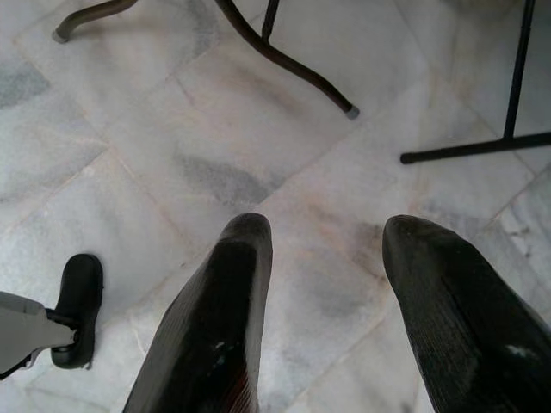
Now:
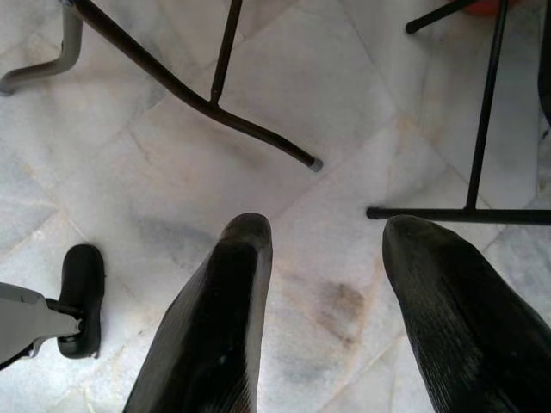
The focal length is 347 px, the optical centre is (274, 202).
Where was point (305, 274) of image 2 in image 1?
[341, 216]
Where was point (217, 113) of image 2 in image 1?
[267, 49]
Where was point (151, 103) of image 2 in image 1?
[196, 53]
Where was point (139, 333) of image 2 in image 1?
[182, 265]
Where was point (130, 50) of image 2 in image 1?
out of view
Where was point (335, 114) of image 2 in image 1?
[370, 68]
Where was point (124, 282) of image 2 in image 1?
[169, 217]
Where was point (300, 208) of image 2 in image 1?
[336, 154]
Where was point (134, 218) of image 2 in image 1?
[179, 158]
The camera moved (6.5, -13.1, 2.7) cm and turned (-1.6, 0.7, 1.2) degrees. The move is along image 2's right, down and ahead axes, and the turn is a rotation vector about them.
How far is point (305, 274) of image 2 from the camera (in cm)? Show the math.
Match in image 1: (341, 216)
Lens distortion: small
Without the rotation = (341, 216) rotated by (1.6, -0.7, -1.2) degrees = (337, 205)
Parallax in y = 205 - 274 = -69 px
Pixels from centre = 205 - 202 = 3 px
Depth = (focal length * move down - pixels from centre * move ahead) / parallax = (347 * (-13.1) - 3 * 2.7) / (-69) = (-4545.7 - 8.1) / (-69) = -4553.8 / (-69) = 66.0 cm
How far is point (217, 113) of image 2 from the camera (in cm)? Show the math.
Match in image 1: (267, 49)
Lens distortion: small
Without the rotation = (267, 49) rotated by (1.6, -0.7, -1.2) degrees = (259, 37)
Parallax in y = 37 - 113 = -76 px
Pixels from centre = 37 - 202 = -165 px
Depth = (focal length * move down - pixels from centre * move ahead) / parallax = (347 * (-13.1) - (-165) * 2.7) / (-76) = (-4545.7 - (-445.5)) / (-76) = -4100.2 / (-76) = 53.9 cm
